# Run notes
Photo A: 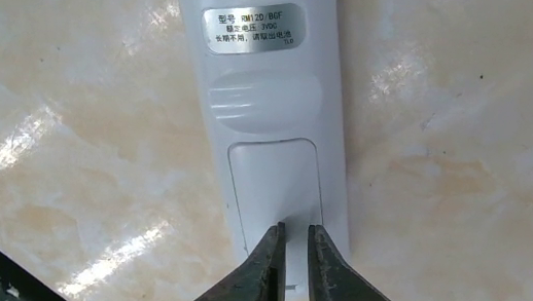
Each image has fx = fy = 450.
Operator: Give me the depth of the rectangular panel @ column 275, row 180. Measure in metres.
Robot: The camera is 0.142 metres from the rectangular panel @ column 275, row 180.
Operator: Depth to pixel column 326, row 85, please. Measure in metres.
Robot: It's roughly 0.133 metres from the lens.
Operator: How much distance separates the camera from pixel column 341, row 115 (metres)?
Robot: Somewhere near 0.142 metres.
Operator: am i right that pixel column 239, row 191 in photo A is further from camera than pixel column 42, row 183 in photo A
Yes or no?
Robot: No.
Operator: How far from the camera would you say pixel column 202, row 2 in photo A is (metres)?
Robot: Roughly 0.122 metres.
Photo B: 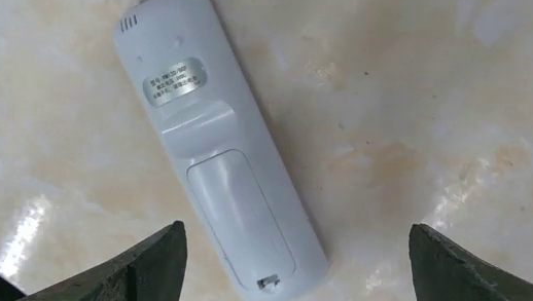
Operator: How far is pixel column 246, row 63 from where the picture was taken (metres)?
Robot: Roughly 0.197 metres from the viewpoint.
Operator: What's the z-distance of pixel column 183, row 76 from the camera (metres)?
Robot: Depth: 0.181 metres.
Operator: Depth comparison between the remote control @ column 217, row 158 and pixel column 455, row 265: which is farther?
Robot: The remote control @ column 217, row 158, by depth.
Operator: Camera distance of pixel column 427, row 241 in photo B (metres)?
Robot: Pixel column 427, row 241 in photo B sits about 0.123 metres away.
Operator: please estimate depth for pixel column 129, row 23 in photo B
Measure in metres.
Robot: 0.185 metres or so.
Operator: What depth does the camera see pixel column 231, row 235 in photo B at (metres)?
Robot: 0.189 metres.
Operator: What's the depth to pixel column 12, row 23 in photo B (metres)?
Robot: That's 0.218 metres.
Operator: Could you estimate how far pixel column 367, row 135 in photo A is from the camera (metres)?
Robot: Depth: 0.157 metres.
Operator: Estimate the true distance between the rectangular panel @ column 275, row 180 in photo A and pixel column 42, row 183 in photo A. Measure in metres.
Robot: Just about 0.097 metres.
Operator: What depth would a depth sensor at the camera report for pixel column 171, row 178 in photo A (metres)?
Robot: About 0.173 metres.
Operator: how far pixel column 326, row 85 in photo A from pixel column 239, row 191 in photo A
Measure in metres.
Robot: ~0.045 metres
